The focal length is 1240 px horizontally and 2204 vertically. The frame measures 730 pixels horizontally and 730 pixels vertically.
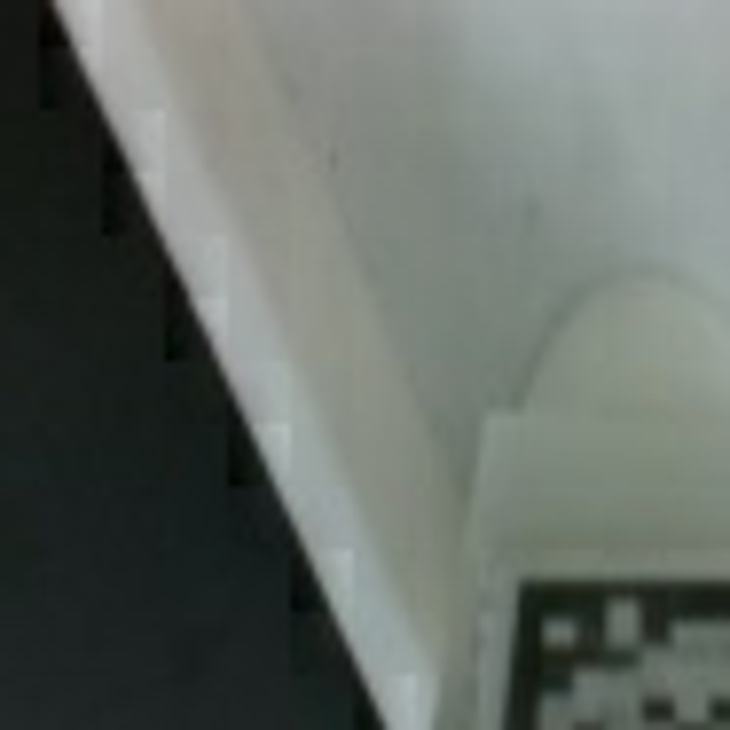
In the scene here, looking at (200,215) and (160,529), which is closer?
(200,215)

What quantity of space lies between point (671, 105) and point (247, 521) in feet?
0.205

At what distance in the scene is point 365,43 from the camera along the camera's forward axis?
149mm

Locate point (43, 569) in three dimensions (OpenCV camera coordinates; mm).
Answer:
(-42, 15, 173)

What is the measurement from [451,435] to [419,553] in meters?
0.017

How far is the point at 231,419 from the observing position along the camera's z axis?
16.3 cm

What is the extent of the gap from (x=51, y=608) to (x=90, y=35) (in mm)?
61

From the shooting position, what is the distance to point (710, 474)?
99 millimetres

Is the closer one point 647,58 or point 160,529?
point 647,58

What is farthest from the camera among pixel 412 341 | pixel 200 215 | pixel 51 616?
pixel 51 616

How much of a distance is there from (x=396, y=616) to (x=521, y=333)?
2.9cm

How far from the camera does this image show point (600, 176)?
145mm

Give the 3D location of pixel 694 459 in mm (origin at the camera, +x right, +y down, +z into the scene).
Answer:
(27, 4, 101)

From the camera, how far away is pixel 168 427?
0.542 ft

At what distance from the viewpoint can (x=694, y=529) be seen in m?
0.094

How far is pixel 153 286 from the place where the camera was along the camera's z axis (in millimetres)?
163

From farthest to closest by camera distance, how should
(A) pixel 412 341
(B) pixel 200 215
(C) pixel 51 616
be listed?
1. (C) pixel 51 616
2. (A) pixel 412 341
3. (B) pixel 200 215

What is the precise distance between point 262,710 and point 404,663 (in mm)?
40

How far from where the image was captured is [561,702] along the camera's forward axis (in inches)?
3.23

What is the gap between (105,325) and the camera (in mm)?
165

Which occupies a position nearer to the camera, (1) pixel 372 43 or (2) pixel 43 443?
(1) pixel 372 43

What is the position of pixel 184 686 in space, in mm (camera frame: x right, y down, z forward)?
(-24, 24, 171)

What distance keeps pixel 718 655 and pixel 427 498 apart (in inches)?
2.63
